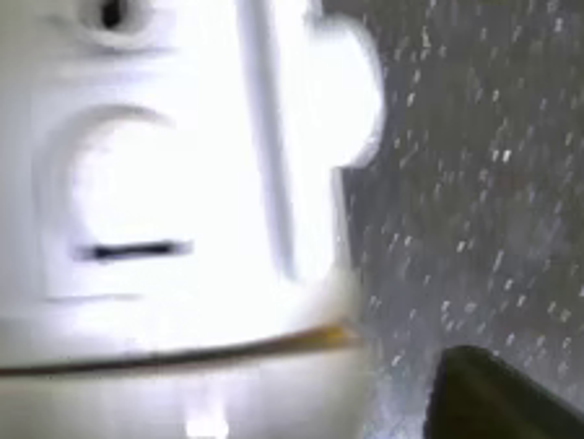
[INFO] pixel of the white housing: (102, 141)
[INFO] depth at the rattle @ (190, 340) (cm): Not in the image.
